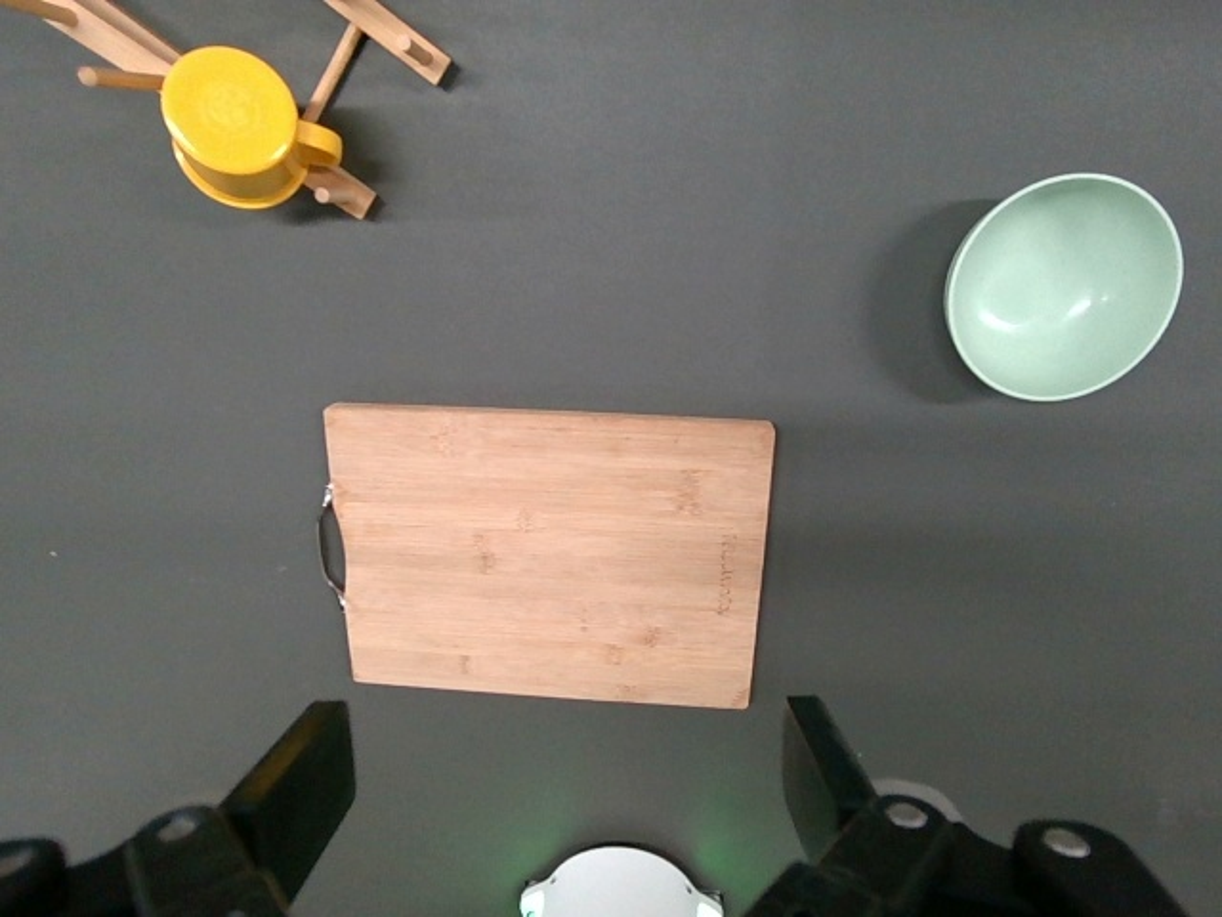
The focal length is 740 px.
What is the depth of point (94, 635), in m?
0.639
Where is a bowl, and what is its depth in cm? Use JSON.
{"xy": [1062, 285], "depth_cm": 48.3}
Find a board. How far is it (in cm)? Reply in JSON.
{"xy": [537, 553], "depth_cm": 56.9}
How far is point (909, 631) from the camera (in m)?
0.579
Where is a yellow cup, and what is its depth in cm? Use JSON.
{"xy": [239, 138], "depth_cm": 40.4}
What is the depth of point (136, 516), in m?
0.600
